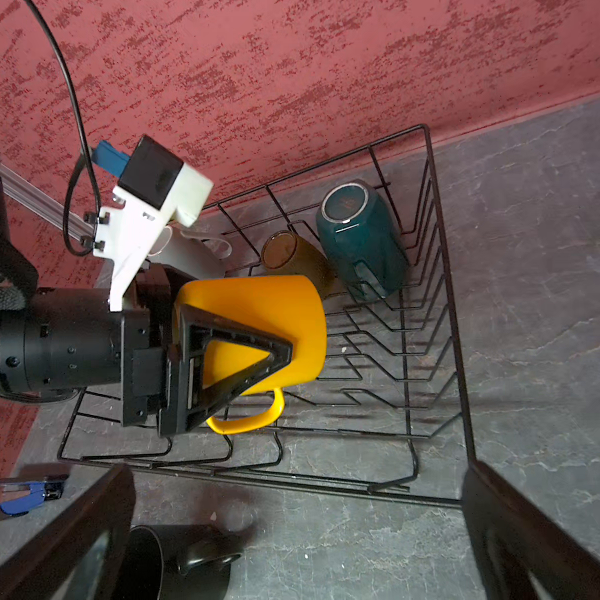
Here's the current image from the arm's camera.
In the image, the sideways direction away from the dish rack at <370, 434> for the gripper is left.
Toward the dish rack at <370, 434>, the brown cup must move in the image in this vertical direction: down.
The way the teal mug must go, vertically in the frame, to land at the dish rack at <370, 434> is down.
